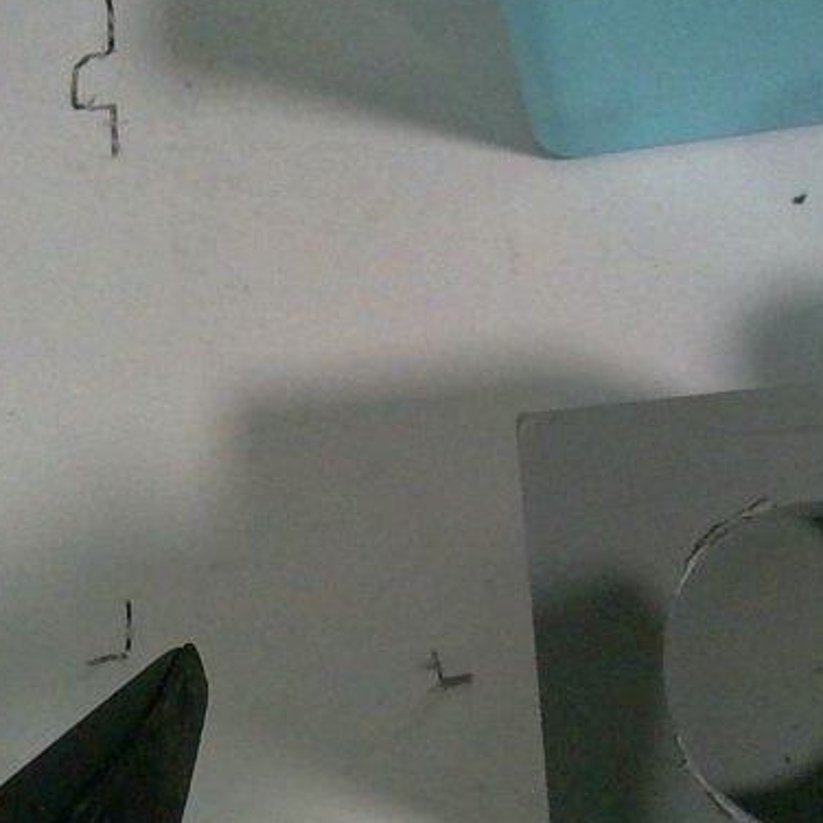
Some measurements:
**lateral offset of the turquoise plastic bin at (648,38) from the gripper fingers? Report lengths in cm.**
3.3 cm right

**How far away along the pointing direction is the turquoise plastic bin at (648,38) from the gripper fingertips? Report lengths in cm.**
13.7 cm

